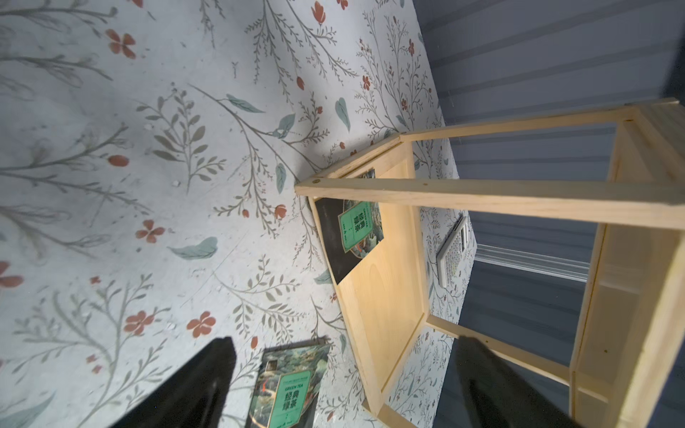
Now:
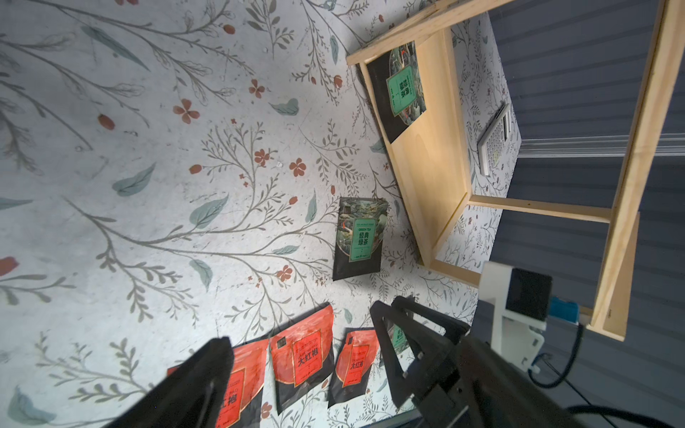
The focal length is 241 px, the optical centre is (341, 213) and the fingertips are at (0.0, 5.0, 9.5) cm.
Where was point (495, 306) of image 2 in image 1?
out of view
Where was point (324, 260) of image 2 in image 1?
out of view
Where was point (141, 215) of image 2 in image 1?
out of view
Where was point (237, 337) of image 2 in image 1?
out of view
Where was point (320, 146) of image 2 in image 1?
[243, 290]
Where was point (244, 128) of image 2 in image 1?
[114, 287]
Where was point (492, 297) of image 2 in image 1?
out of view
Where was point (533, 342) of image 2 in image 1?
out of view
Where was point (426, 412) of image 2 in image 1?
out of view
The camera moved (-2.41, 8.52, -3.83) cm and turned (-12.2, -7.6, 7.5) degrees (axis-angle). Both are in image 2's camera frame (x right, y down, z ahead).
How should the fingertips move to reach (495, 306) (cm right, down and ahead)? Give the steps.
Same point in image 1: out of view, so can't triangulate
Depth by eye ≈ 18.8 cm
Right of the camera ≈ 12.0 cm
Down from the camera ≈ 6.8 cm
From the fingertips = (right, down, depth) - fingertips = (12.0, 6.8, 18.8) - (0.0, 5.0, 9.5) = (12.0, 1.8, 9.3) cm
Would the fingertips close on that exact spot? no
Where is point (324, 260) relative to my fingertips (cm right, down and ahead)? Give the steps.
Same point in image 1: out of view, so can't triangulate
Depth by eye ≈ 26.7 cm
Right of the camera ≈ -1.9 cm
Down from the camera ≈ 4.8 cm
From the fingertips = (right, down, depth) - fingertips = (-1.9, 4.8, 26.7) - (0.0, 5.0, 9.5) = (-1.9, -0.2, 17.2) cm
Would the fingertips close on that exact spot? no
